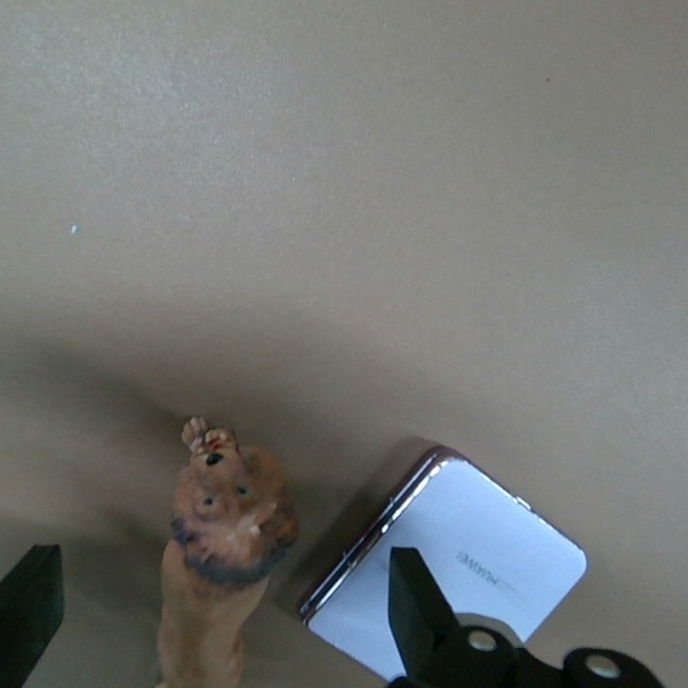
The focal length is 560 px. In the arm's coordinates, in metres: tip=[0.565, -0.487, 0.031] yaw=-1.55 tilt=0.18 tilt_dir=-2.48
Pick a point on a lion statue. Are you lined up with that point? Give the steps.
Lion statue: pixel (218, 551)
Going straight down, the gripper lands at: (227, 560)
Offset right in the picture ≈ -0.003 m
Offset up in the picture ≈ 0.016 m
Picture right, in the arm's axes = (cos(yaw), sin(yaw)) = (cos(-1.55), sin(-1.55)) = (0.021, -1.000)
Picture up, in the arm's axes = (-sin(yaw), cos(yaw)) = (1.000, 0.021)
Move = offset right × picture right + offset up × picture up = -0.003 × (0.021, -1.000) + 0.016 × (1.000, 0.021) = (0.016, 0.003) m
Target = tip + move = (0.565, -0.487) + (0.016, 0.003) = (0.581, -0.484) m
Length of the move = √(0.016² + 0.003²) = 0.016 m
Lined up (within 0.02 m)? 0.016 < 0.02, so yes
